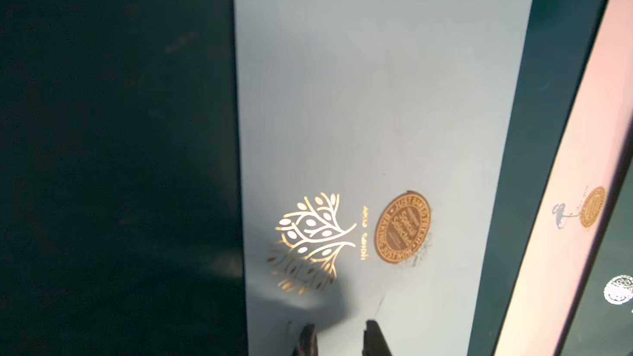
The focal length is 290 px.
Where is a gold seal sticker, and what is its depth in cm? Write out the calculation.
Position in the image: (593, 205)
Endpoints: (583, 225), (602, 187)
Size in pixels = √((602 − 583)² + (225 − 187)²) = 42 px
True size ≈ 2.5 cm
Depth = focal length × true size / size in pixels = 290 × 2.5 / 42 = 17.3 cm
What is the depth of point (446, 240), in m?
0.117
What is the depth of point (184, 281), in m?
0.072
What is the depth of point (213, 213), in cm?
7.1
